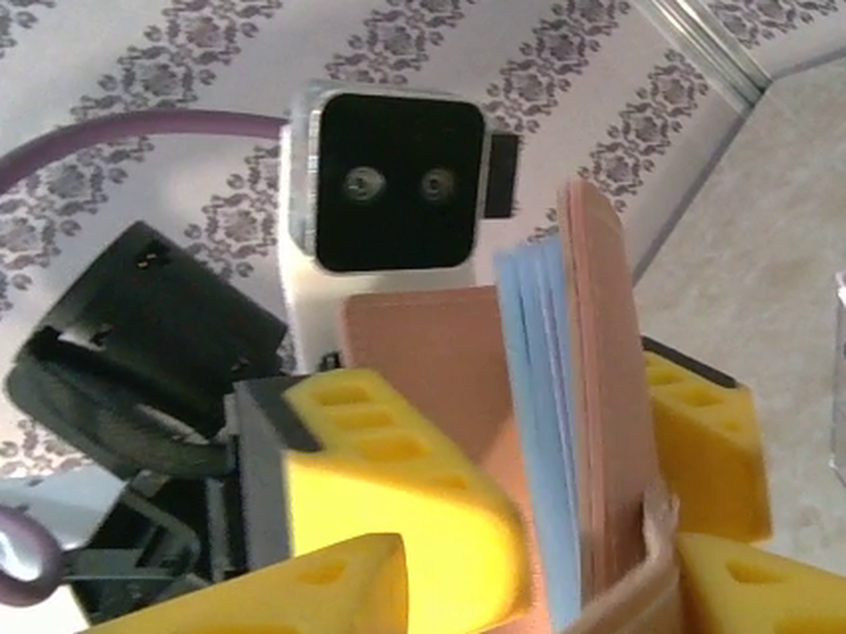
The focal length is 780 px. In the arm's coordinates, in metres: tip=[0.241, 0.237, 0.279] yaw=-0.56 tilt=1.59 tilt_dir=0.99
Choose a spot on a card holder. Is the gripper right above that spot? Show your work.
Card holder: at (603, 369)
Going straight down, the gripper lands: below the picture
Gap right in the picture ≈ 0.019 m
Gap up in the picture ≈ 0.018 m
Picture right, in the arm's axes = (cos(yaw), sin(yaw)) = (cos(-0.56), sin(-0.56)) = (0.847, -0.531)
Picture up, in the arm's axes = (-sin(yaw), cos(yaw)) = (0.531, 0.847)
Move = gap right * picture right + gap up * picture up = 0.019 * (0.847, -0.531) + 0.018 * (0.531, 0.847) = (0.026, 0.005) m
Goal = tip + move = (0.241, 0.237) + (0.026, 0.005) = (0.267, 0.242) m
Distance to move = sqrt(0.026^2 + 0.005^2) = 0.026 m
Lined up (within 0.02 m)? 0.026 >= 0.02, so no
